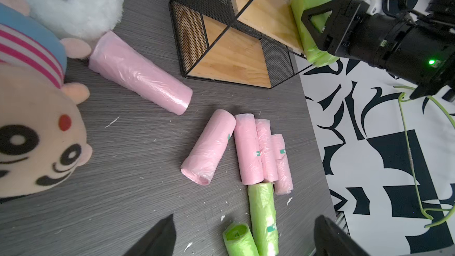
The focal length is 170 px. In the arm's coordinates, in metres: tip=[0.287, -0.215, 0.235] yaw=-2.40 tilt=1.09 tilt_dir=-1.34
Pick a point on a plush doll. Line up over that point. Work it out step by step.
Plush doll: at (38, 147)
Spot straight below the gripper: (134, 218)
Offset right in the image ≈ -0.101 m
Offset up in the image ≈ 0.052 m
Image right, in the arm's axes = (cos(yaw), sin(yaw)) = (cos(-2.40), sin(-2.40)) = (-0.737, -0.675)
Image up, in the arm's axes = (-sin(yaw), cos(yaw)) = (0.675, -0.737)
Move = offset right × image right + offset up × image up = -0.101 × (-0.737, -0.675) + 0.052 × (0.675, -0.737) = (0.110, 0.030) m
Target = tip + move = (0.287, -0.215) + (0.110, 0.030) = (0.397, -0.185) m
Length of the move = √(0.110² + 0.030²) = 0.114 m
Lined up before moving (within 0.02 m)? 0.114 ≥ 0.02, so no
